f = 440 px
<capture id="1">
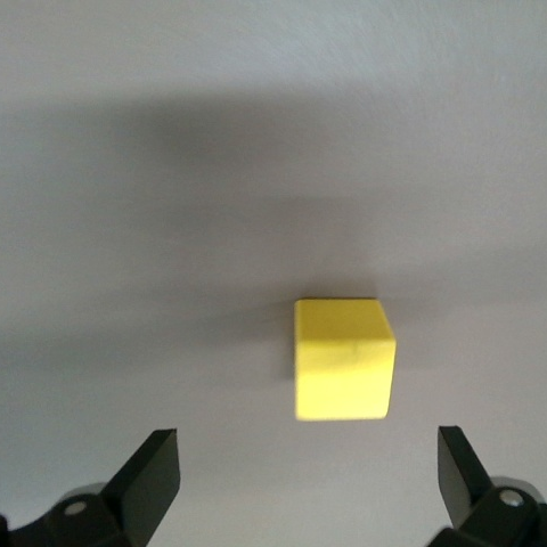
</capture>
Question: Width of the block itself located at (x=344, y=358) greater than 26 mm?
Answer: Yes

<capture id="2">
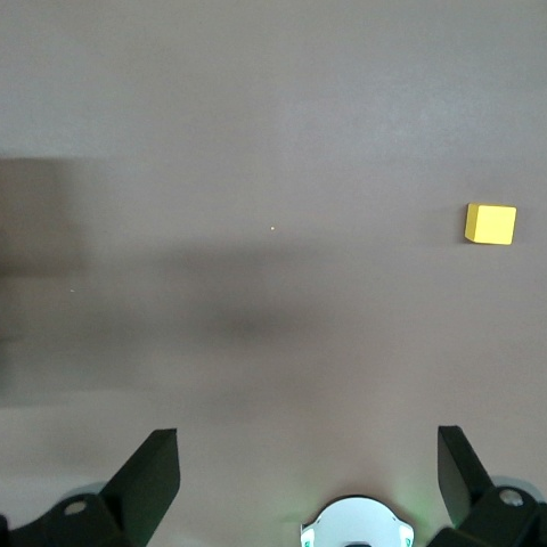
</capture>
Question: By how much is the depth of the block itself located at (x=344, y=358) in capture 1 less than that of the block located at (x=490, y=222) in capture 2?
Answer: 359 mm

